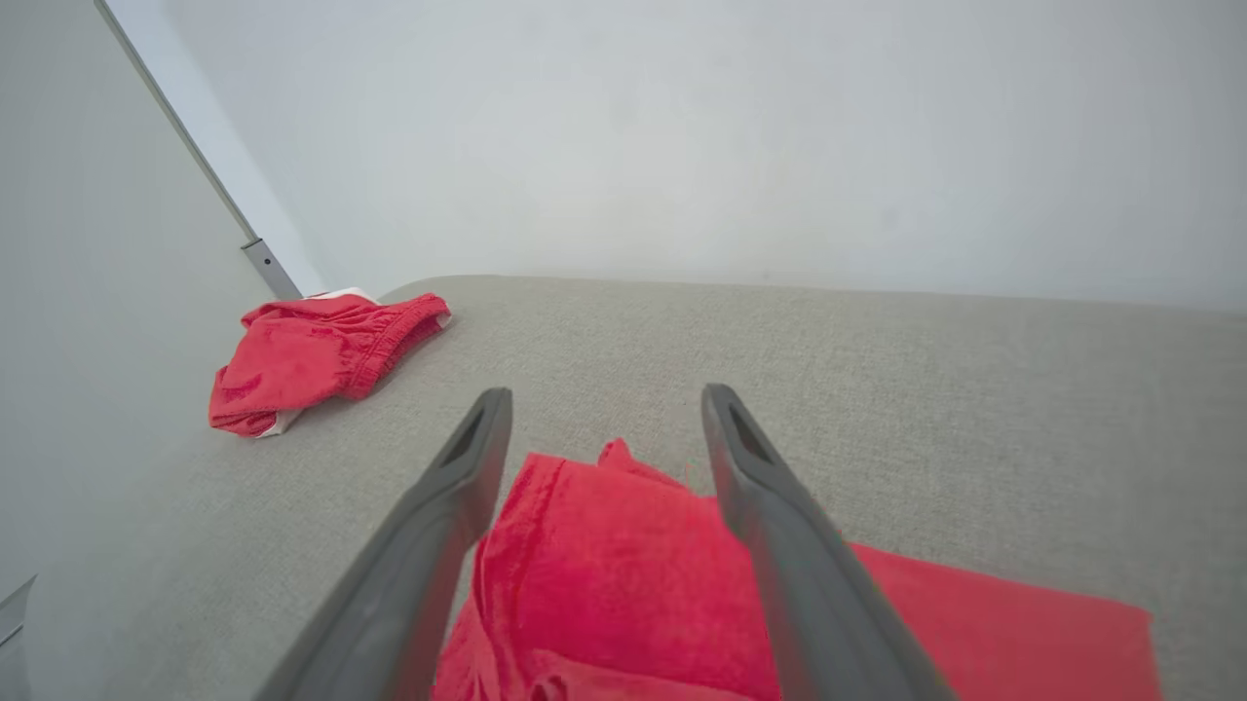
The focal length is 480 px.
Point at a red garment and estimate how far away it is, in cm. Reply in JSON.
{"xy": [322, 344], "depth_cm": 37.1}
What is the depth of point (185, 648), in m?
0.249
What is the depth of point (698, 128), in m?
0.487
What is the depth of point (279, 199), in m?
0.981
